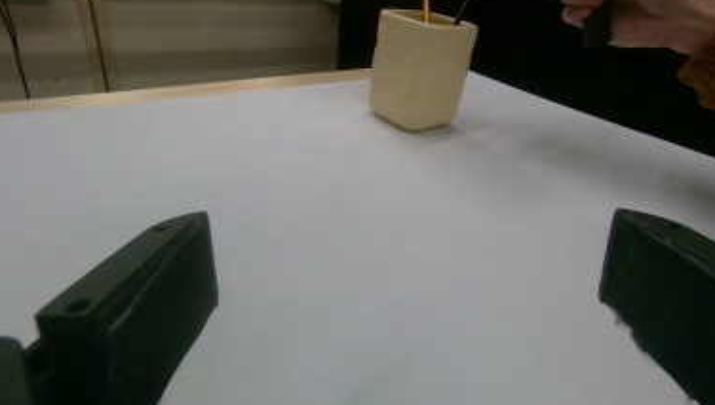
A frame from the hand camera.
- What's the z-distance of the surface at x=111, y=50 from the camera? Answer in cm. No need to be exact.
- 129 cm
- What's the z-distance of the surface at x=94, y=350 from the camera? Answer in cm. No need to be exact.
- 6 cm
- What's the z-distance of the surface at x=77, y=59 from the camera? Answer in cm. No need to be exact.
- 124 cm
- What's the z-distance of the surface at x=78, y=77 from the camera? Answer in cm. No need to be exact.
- 127 cm
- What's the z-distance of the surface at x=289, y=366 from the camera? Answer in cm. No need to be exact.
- 19 cm
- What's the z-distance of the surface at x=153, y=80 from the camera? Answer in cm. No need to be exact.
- 141 cm
